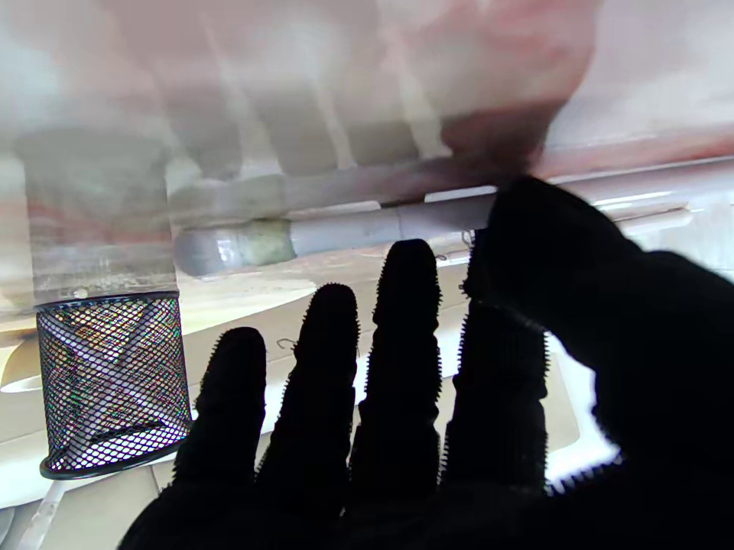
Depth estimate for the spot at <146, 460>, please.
About 25.4 cm from the camera.

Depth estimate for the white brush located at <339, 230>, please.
About 10.7 cm from the camera.

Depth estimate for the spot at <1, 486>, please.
About 46.3 cm from the camera.

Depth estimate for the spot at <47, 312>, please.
About 26.4 cm from the camera.

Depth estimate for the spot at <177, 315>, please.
About 29.8 cm from the camera.

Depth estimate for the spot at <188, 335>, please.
About 50.5 cm from the camera.

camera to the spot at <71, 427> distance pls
Somewhere near 25.3 cm.

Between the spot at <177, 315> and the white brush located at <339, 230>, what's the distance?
23.1 cm

